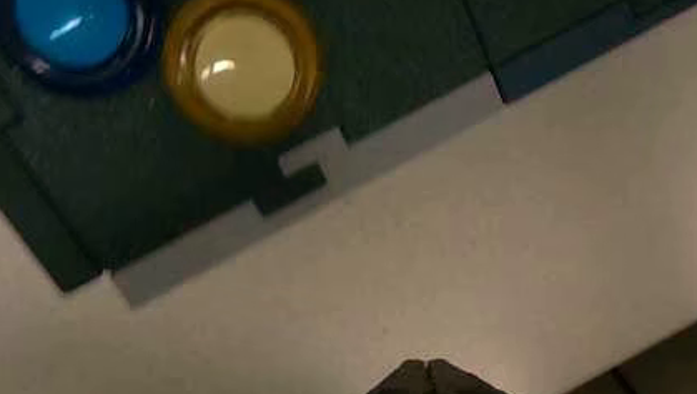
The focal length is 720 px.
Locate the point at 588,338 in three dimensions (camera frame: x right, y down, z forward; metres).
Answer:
(0.105, 0.062, 0.306)

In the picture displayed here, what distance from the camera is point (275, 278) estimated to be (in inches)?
10.74

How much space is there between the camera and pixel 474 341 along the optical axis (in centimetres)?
29.6

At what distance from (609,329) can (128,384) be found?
0.201m

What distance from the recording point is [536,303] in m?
0.297

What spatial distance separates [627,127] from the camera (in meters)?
0.283

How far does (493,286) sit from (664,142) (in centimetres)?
9.0

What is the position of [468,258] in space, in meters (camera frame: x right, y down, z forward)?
(0.048, 0.025, 0.286)

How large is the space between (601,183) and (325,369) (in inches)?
5.28

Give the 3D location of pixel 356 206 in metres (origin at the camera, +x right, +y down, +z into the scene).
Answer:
(0.003, 0.004, 0.271)

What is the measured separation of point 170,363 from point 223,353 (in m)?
0.020

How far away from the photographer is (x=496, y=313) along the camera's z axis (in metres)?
0.294

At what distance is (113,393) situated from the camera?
27.3 cm

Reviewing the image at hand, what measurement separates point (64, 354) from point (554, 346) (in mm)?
198

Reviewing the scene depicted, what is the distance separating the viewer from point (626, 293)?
11.95 inches

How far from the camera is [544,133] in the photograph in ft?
0.912

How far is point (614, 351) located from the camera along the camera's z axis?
12.23 inches
